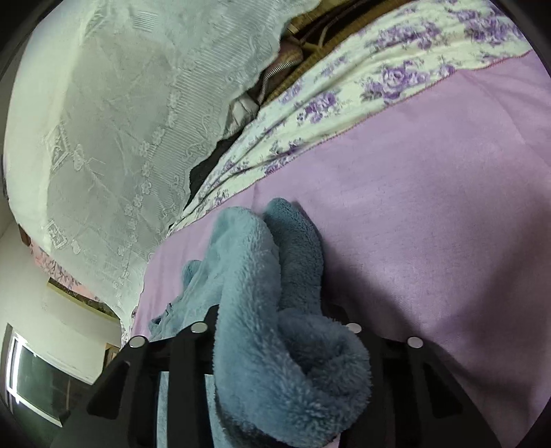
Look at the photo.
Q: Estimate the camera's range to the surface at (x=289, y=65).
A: 345mm.
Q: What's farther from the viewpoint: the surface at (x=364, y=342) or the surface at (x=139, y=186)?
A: The surface at (x=139, y=186).
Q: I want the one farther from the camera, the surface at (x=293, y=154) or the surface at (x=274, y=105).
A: The surface at (x=274, y=105).
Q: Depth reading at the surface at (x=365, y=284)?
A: 92mm.
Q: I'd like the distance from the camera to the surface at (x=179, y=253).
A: 387mm.
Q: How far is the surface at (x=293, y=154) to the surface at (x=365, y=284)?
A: 171mm.
